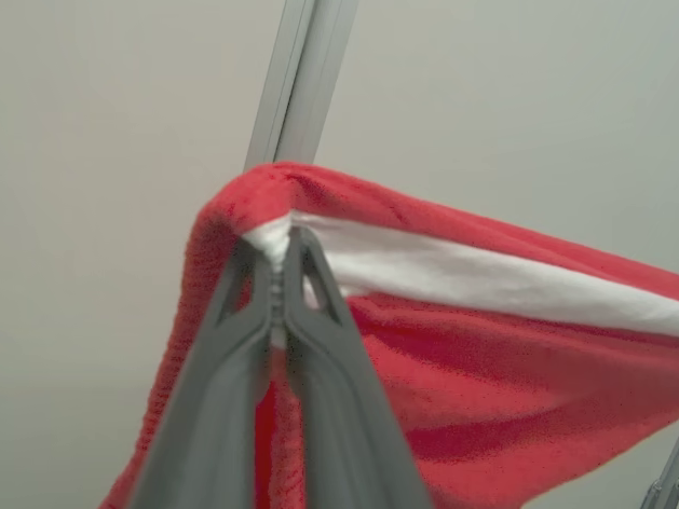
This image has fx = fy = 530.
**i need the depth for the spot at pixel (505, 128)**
0.612 m

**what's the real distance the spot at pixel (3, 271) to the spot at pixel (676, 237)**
0.902 m

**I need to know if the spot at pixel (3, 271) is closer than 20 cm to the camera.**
Nope

